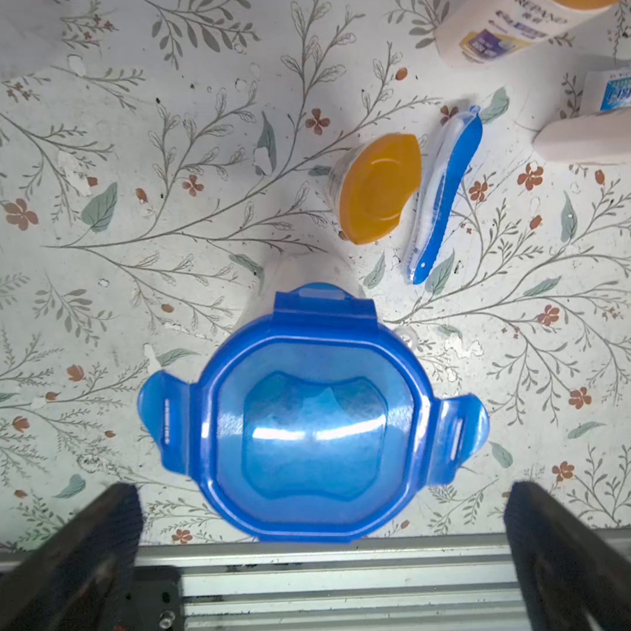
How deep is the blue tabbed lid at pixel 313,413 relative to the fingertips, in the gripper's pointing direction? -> 3.1 cm
